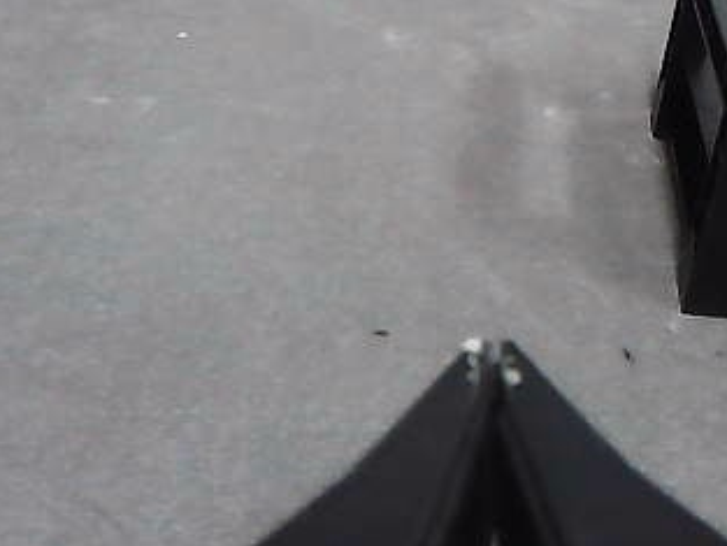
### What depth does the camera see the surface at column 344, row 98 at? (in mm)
Close to 415 mm.

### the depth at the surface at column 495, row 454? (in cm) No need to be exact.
Roughly 11 cm.

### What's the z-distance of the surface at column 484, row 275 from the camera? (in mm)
Roughly 333 mm from the viewpoint.

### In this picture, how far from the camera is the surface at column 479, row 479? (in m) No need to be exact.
Roughly 0.11 m from the viewpoint.

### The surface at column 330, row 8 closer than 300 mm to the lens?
No.

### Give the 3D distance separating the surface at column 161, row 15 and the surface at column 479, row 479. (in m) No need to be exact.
Close to 0.39 m.

